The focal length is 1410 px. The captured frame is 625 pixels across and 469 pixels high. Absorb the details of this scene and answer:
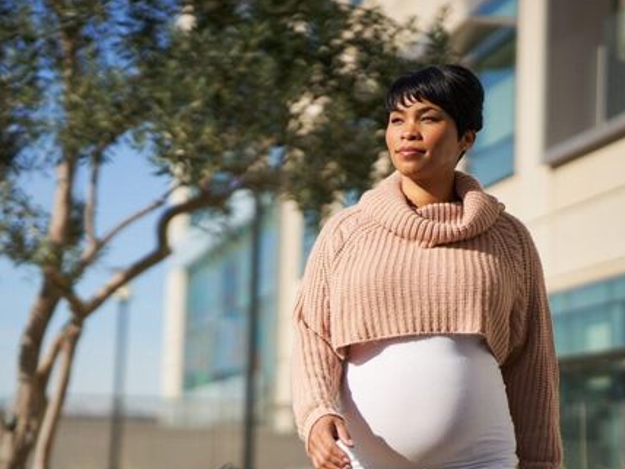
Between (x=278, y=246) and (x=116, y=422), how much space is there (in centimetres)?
1040

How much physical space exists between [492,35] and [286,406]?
51.8 ft

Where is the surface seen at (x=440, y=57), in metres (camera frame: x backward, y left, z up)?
(-10.24, -0.93, 1.28)

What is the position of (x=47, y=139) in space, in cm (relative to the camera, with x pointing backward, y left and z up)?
(-942, 178, 64)

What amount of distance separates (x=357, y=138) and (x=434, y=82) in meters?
6.96

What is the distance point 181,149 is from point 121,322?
2579 centimetres

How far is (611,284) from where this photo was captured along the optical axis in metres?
17.9

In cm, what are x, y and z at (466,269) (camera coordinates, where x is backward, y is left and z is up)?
(-292, -32, -7)

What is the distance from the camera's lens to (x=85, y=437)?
30.7 meters

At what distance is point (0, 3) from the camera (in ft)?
28.7

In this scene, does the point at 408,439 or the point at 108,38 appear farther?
the point at 108,38

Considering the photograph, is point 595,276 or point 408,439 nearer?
point 408,439

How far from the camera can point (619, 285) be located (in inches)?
694

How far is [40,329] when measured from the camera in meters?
9.75

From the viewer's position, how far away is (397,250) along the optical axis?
9.68ft

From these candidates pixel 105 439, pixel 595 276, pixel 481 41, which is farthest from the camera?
pixel 105 439

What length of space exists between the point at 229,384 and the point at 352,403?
43.5 meters

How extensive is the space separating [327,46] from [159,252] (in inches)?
74.6

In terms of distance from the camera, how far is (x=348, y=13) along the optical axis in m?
9.82

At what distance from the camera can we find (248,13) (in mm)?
9287

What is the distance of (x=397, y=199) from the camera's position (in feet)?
9.87

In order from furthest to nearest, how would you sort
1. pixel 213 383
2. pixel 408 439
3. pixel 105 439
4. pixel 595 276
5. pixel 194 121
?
pixel 213 383 → pixel 105 439 → pixel 595 276 → pixel 194 121 → pixel 408 439

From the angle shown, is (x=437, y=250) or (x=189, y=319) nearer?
(x=437, y=250)
